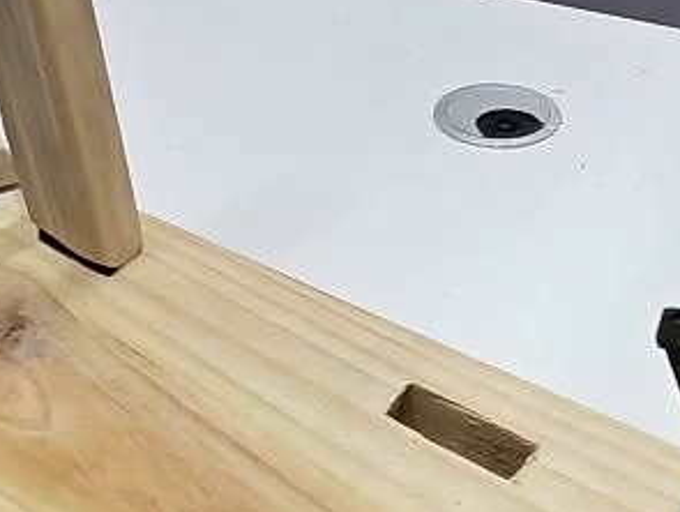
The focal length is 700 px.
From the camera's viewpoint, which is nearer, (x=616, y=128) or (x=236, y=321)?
(x=236, y=321)

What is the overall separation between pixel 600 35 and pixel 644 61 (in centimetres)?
3.4

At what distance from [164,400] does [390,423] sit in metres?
0.061

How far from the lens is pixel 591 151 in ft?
1.006

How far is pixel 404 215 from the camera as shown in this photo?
0.911 ft

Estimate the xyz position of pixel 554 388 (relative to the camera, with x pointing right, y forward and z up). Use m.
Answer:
(0.064, 0.210, -0.040)

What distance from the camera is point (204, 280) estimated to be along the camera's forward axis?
22.2 centimetres

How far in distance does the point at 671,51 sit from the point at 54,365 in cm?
34.0

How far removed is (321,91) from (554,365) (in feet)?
0.656

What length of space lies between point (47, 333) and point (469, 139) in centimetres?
19.8

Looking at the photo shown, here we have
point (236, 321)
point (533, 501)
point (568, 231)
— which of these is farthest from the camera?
point (568, 231)

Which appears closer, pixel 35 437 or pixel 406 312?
pixel 35 437

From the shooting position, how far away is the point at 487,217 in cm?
27.5

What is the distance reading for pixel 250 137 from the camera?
328 millimetres

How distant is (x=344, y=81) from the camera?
0.365 m

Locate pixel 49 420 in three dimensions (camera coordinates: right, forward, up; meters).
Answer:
(-0.076, 0.182, -0.043)

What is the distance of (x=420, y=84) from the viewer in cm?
35.9

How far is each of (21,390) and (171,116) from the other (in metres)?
0.187

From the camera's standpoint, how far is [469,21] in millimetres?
415

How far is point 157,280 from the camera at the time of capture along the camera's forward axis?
0.729ft

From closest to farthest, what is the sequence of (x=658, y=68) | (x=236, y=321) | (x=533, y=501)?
(x=533, y=501), (x=236, y=321), (x=658, y=68)

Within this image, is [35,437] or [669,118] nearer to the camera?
[35,437]

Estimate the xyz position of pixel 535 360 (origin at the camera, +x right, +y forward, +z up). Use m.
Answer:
(0.061, 0.219, -0.033)
